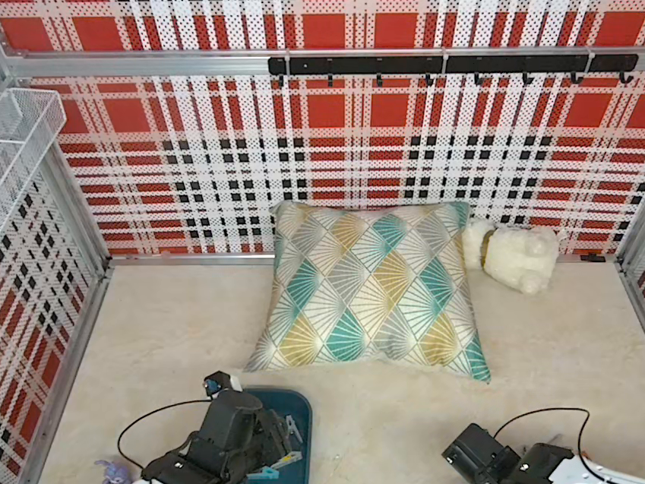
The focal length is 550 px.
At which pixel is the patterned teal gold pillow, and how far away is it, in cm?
(352, 286), 96.4 cm
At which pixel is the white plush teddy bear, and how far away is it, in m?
(510, 260), 1.129 m
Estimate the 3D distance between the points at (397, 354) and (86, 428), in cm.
55.5
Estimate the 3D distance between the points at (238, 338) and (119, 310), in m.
0.274
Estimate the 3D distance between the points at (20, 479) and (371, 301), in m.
0.685
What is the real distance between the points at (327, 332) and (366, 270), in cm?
13.4
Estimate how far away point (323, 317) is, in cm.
95.1
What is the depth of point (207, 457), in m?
0.654
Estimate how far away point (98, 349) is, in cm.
109.3
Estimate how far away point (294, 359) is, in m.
0.956
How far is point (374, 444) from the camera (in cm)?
95.5
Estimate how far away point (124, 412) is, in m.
0.999
